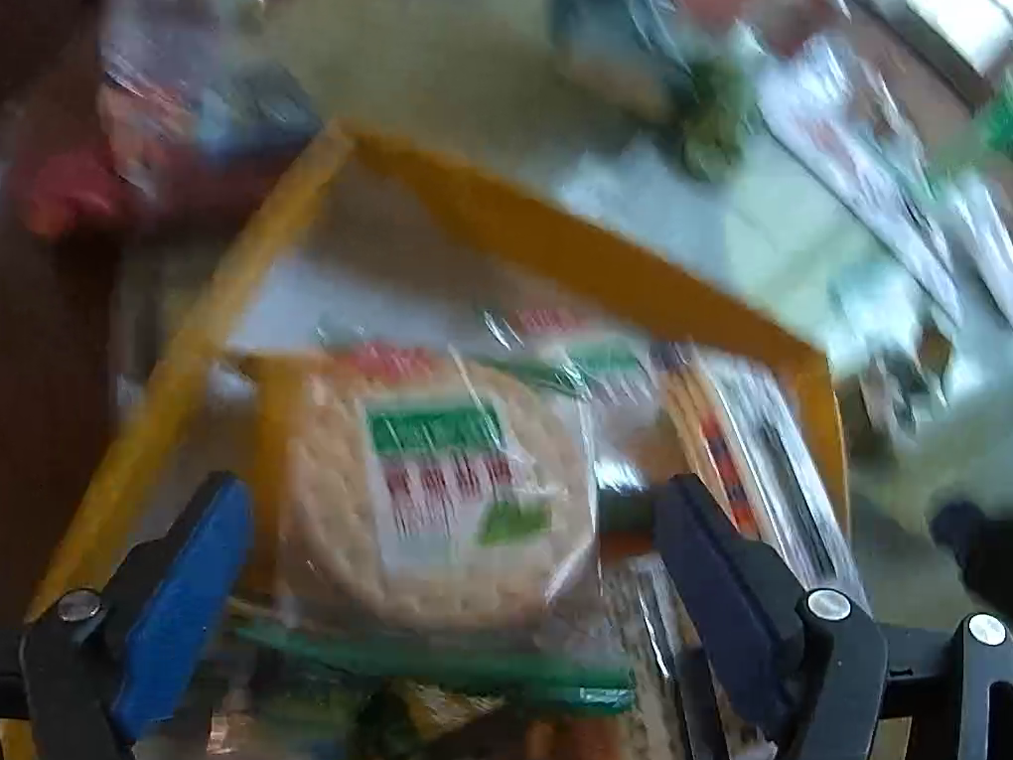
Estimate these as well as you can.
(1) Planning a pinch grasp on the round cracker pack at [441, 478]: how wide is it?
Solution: 7 cm
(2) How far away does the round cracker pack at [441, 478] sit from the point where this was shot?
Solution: 13 cm
